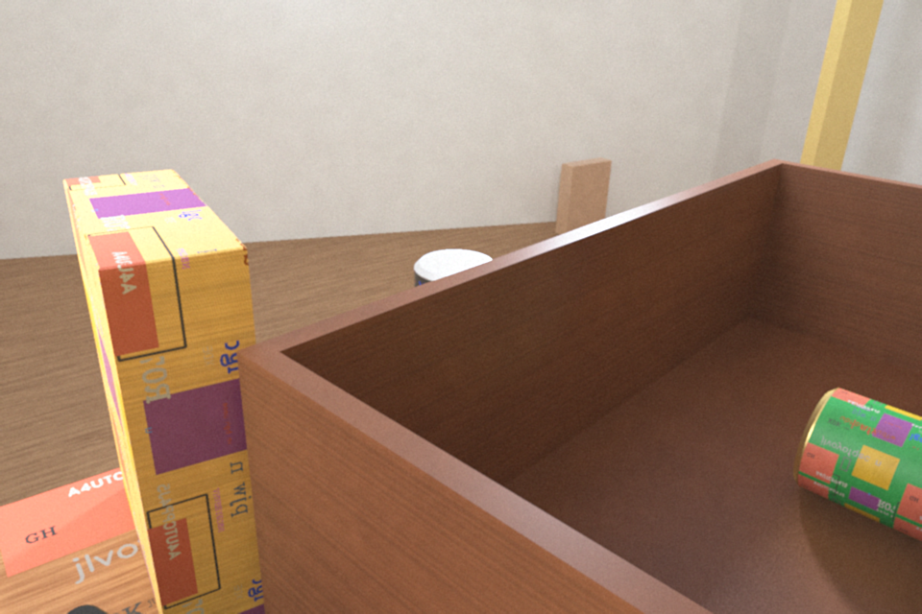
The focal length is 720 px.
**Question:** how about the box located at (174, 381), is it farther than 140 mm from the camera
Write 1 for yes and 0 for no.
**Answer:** 1

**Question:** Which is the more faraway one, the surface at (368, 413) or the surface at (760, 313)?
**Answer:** surface at (760, 313)

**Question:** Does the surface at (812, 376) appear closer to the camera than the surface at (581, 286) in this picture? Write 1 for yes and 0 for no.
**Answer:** 0

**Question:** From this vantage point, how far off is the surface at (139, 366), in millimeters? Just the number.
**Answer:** 308

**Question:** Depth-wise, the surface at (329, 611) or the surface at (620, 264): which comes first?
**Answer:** surface at (329, 611)

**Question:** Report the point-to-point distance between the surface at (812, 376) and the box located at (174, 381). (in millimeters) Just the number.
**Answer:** 563

